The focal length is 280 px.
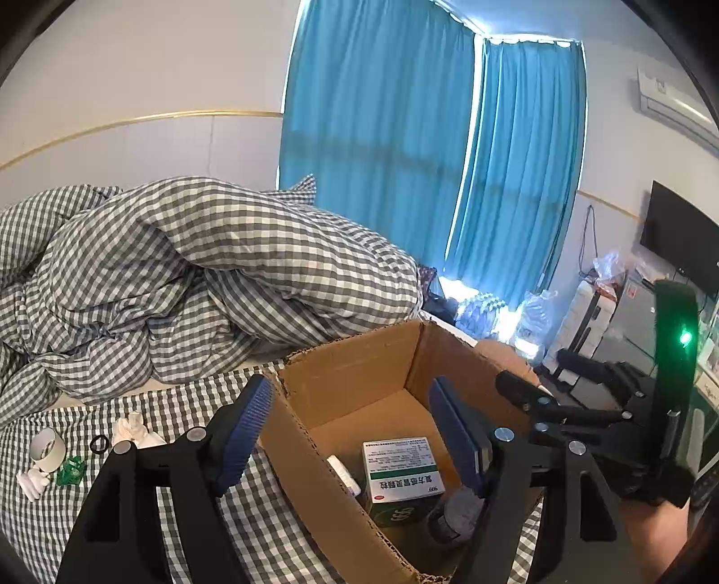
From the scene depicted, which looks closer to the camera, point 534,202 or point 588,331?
point 588,331

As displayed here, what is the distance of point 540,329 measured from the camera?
58.59 inches

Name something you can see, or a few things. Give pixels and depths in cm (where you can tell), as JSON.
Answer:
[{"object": "grey lid", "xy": [454, 516], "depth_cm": 20.4}, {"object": "green wrapper", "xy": [71, 470]}, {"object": "small white tube", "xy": [343, 473]}, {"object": "checked bed", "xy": [35, 516]}]

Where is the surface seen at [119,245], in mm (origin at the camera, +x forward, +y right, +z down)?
(283, -323, -89)

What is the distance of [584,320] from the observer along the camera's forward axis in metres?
1.125

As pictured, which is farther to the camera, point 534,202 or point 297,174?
point 534,202

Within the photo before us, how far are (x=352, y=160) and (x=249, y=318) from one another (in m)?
1.379

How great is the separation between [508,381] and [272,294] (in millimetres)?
323

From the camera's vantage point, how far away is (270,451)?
0.290m

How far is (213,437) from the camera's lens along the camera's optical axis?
0.263 feet

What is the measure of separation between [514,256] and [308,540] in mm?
2242

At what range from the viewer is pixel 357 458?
1.167 feet

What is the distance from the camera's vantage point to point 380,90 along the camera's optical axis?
1.285 m

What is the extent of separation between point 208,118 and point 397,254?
3.580 feet

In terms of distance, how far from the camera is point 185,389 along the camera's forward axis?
0.410 meters

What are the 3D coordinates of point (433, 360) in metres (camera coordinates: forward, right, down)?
(0.414, 0.132, 0.082)

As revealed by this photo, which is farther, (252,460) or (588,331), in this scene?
(588,331)

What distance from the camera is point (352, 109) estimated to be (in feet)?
4.196
